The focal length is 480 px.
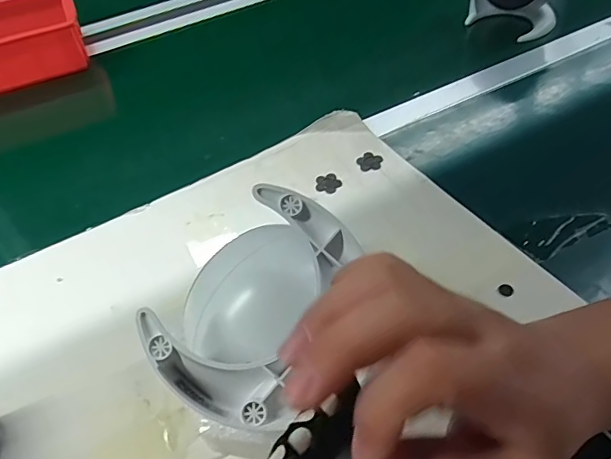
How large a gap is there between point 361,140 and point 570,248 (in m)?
0.230

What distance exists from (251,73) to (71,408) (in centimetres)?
69.2

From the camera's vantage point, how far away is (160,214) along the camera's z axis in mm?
482

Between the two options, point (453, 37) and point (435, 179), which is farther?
point (453, 37)

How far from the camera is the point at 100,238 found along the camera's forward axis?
1.537ft

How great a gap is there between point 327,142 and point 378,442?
0.417 m

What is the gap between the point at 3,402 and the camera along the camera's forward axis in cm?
35.8

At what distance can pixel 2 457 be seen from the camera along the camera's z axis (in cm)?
33.2

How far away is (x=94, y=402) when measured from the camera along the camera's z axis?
352mm

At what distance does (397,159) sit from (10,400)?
15.76 inches

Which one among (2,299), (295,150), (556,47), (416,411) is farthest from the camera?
(556,47)

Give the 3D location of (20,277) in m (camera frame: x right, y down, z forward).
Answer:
(-0.262, 0.044, 0.443)

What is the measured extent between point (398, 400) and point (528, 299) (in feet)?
0.919

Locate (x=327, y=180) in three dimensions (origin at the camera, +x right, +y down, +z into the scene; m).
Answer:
(0.023, -0.050, 0.493)

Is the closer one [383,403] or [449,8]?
[383,403]

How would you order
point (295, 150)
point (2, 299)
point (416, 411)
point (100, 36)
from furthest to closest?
1. point (100, 36)
2. point (295, 150)
3. point (2, 299)
4. point (416, 411)

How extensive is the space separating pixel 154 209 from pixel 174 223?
1.35 inches

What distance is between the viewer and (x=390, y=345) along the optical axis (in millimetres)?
139

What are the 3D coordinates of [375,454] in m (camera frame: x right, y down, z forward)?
(0.020, 0.065, 0.139)

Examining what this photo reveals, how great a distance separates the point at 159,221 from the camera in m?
0.477

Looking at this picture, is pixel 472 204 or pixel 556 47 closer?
pixel 472 204

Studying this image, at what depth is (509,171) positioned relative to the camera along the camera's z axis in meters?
0.461

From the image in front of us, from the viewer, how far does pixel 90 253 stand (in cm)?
45.6
